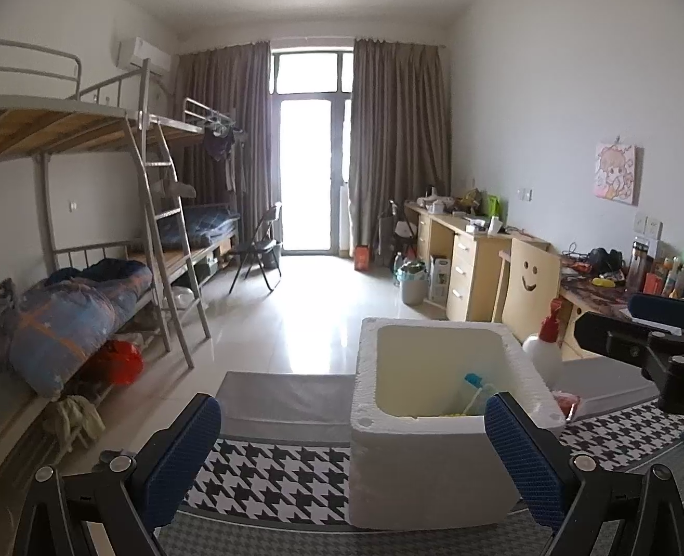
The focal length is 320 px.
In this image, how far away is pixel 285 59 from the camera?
10.510ft

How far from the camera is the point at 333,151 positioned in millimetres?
3582

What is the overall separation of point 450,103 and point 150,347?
3.854 m

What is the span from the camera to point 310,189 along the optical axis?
3.722 m

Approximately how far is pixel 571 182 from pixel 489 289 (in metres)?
0.858

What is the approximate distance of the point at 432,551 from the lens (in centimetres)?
21.9

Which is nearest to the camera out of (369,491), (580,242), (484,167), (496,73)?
(369,491)

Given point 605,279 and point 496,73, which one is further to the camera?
point 496,73

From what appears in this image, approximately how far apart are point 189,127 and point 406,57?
2589 millimetres

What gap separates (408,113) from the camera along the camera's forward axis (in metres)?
3.306

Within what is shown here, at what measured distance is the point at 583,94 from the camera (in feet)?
3.941

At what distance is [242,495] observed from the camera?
11.24 inches

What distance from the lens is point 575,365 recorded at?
0.503 metres

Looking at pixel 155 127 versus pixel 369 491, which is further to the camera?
pixel 155 127

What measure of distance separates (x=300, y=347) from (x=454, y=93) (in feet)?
10.550

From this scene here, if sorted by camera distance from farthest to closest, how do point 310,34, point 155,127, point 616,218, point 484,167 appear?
point 310,34, point 484,167, point 155,127, point 616,218

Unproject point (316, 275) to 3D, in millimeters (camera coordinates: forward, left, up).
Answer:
(3274, 257, 27)

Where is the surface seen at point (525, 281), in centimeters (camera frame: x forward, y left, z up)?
(117.2, -75.6, -0.4)

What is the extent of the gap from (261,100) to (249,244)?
1.726 metres

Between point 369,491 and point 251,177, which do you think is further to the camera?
point 251,177

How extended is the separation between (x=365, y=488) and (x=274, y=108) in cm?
390.5

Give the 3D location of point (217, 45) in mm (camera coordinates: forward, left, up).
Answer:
(2911, 1512, 2845)

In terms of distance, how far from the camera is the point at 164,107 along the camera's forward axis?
3.039 m
